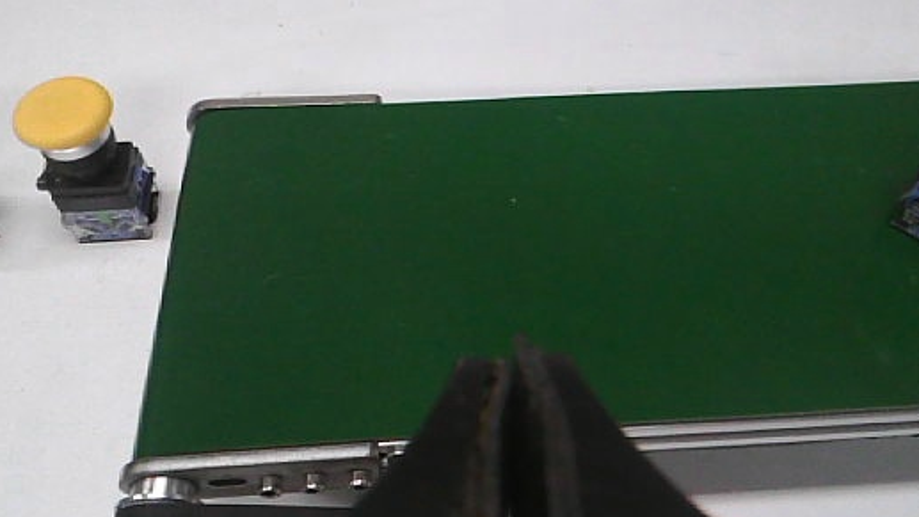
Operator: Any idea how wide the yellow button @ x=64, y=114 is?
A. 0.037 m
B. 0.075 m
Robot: A
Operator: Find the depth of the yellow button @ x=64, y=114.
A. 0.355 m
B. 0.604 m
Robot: A
